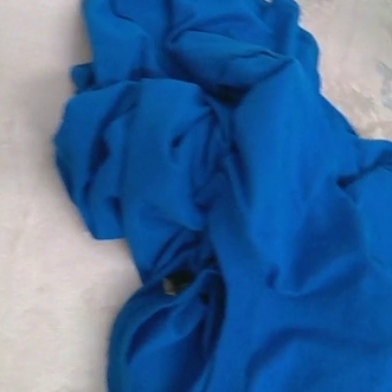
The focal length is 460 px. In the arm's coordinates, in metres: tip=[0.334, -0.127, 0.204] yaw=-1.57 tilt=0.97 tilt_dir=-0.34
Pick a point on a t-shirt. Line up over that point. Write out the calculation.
T-shirt: at (276, 248)
Going straight down, the gripper lands at: (25, 345)
Offset right in the picture ≈ 0.113 m
Offset up in the picture ≈ 0.050 m
Picture right, in the arm's axes = (cos(yaw), sin(yaw)) = (cos(-1.57), sin(-1.57)) = (0.001, -1.000)
Picture up, in the arm's axes = (-sin(yaw), cos(yaw)) = (1.000, 0.001)
Move = offset right × picture right + offset up × picture up = 0.113 × (0.001, -1.000) + 0.050 × (1.000, 0.001) = (0.050, -0.113) m
Goal = tip + move = (0.334, -0.127) + (0.050, -0.113) = (0.384, -0.240) m
Length of the move = √(0.050² + (-0.113)²) = 0.124 m
Lined up before the move (within 0.02 m)? 0.124 ≥ 0.02, so no
